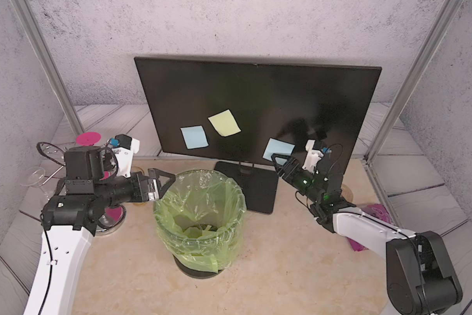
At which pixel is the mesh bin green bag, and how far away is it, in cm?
(199, 213), 89.2 cm
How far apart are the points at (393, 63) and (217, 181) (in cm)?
70.9
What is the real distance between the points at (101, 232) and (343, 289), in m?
0.802
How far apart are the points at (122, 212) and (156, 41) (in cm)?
57.5
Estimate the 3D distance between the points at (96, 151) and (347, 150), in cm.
65.9
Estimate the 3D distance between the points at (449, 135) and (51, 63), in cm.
122.9
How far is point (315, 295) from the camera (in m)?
0.867
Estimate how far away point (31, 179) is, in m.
0.799
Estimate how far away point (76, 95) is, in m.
1.046
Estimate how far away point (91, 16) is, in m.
0.852
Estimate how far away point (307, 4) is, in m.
0.834
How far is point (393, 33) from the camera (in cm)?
89.1
